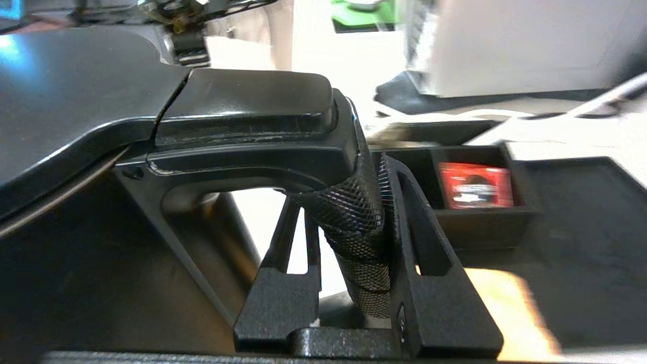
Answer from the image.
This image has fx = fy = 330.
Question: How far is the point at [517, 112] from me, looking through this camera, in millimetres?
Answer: 518mm

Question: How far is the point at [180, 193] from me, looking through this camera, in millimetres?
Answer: 88mm

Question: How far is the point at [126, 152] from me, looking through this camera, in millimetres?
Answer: 79mm

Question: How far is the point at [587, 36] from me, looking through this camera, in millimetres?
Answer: 504mm

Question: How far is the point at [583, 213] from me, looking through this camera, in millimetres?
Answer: 388mm

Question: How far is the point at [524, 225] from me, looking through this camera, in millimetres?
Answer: 334mm

